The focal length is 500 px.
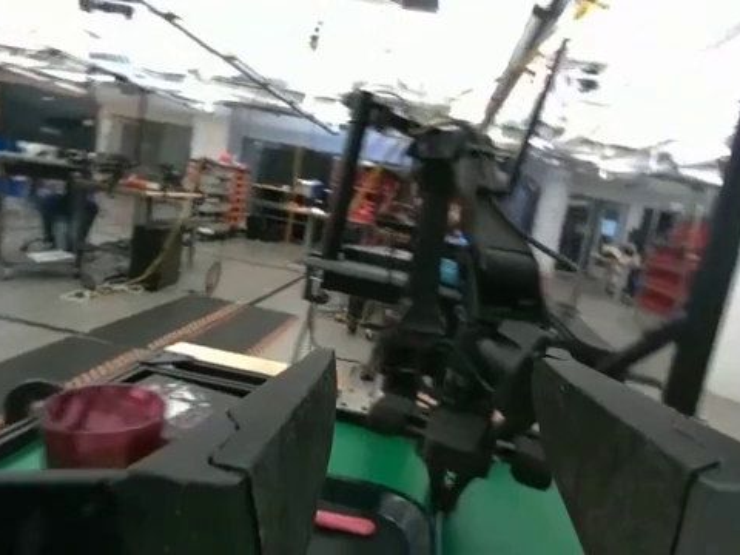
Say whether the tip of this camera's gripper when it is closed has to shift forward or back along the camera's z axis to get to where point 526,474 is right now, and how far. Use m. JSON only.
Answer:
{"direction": "forward", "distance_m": 0.338}

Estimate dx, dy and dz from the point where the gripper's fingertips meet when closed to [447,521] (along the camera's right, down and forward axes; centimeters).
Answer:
(6.4, 22.5, 38.5)

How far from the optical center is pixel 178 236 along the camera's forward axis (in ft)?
14.64

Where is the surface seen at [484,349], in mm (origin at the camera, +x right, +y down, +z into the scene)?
(96, 60, 414)

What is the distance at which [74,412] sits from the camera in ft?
1.30

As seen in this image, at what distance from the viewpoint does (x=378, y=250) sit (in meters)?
1.25

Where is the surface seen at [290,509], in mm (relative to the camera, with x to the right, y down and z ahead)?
(-12, 35, 75)

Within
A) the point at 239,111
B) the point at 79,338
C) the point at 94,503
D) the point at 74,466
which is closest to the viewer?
the point at 94,503

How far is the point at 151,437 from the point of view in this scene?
0.39m

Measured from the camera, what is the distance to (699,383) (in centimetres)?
59.4

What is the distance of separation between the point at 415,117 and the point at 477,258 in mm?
802

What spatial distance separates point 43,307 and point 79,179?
4.111 ft

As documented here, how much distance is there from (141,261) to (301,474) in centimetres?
463.2

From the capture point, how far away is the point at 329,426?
9.9cm

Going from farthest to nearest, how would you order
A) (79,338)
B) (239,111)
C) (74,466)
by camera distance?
(239,111) → (79,338) → (74,466)

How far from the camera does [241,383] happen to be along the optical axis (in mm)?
726

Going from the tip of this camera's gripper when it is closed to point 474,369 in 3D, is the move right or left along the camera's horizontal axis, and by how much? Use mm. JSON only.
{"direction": "right", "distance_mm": 76}

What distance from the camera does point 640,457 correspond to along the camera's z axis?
6.7cm

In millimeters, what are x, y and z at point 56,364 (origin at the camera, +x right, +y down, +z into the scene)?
(-1621, 451, 2624)

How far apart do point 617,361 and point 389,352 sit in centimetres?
29.7

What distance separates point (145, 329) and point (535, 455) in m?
3.31

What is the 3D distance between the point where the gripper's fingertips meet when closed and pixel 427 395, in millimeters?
599

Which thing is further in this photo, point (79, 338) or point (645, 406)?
point (79, 338)

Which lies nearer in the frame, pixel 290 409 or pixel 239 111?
pixel 290 409

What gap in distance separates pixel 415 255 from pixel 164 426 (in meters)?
0.37

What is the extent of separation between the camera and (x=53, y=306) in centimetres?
348.2

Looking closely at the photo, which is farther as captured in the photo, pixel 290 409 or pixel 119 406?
pixel 119 406
